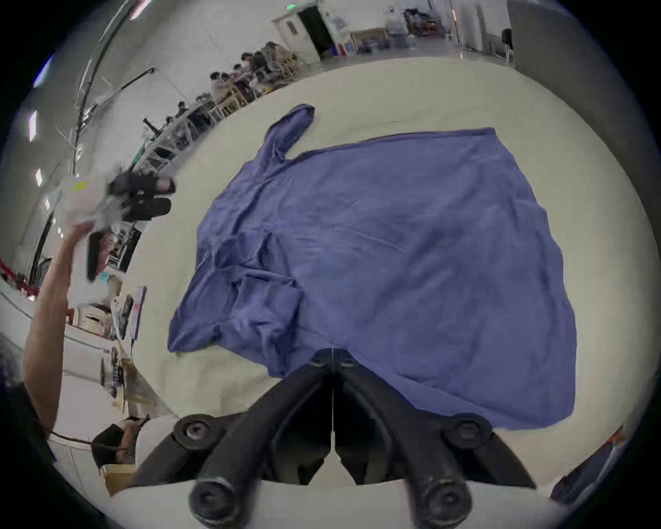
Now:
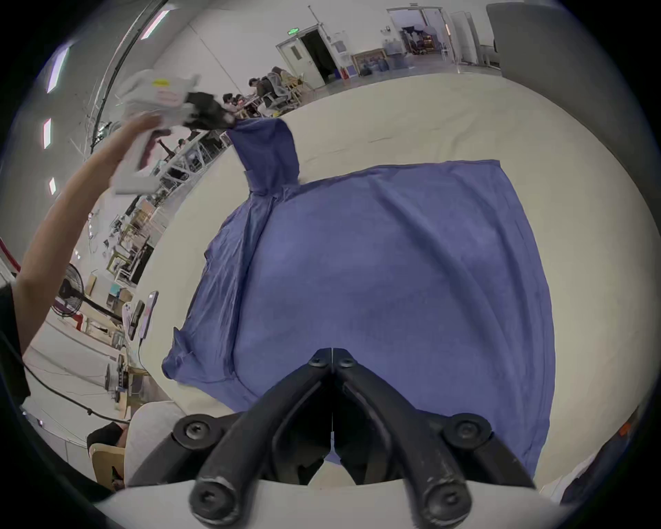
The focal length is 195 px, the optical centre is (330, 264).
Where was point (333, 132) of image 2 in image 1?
[337, 106]
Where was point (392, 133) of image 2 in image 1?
[405, 111]
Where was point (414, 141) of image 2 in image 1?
[432, 122]
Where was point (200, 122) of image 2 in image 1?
moved
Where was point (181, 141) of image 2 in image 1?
[168, 118]
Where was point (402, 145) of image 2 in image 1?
[419, 125]
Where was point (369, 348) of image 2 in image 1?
[396, 360]
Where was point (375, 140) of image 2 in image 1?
[387, 116]
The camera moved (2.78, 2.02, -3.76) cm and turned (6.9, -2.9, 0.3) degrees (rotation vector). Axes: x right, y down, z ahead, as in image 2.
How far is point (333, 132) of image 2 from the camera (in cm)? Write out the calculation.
Match in image 1: (337, 106)
Lens distortion: too large to triangulate
Estimated depth ≈ 47.5 cm
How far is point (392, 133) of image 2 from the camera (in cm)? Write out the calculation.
Match in image 1: (405, 111)
Lens distortion: too large to triangulate
Estimated depth ≈ 35.8 cm
